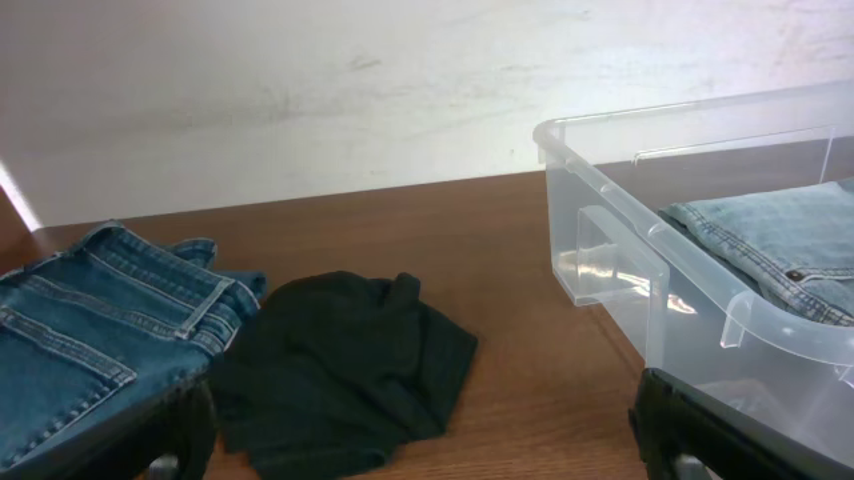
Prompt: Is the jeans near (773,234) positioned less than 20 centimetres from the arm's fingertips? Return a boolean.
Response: false

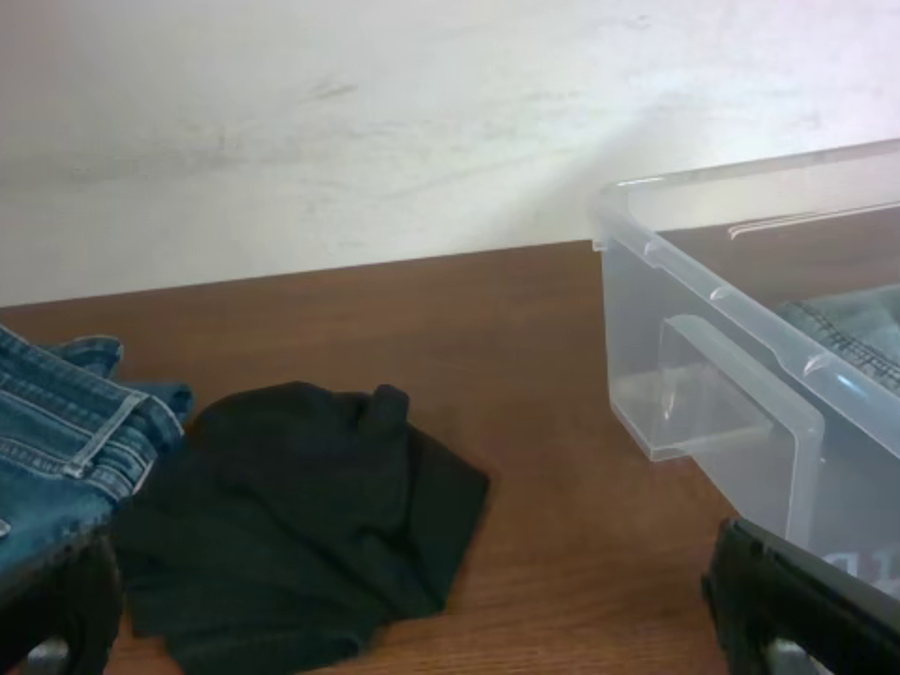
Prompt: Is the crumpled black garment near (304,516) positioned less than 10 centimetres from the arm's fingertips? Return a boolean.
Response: false

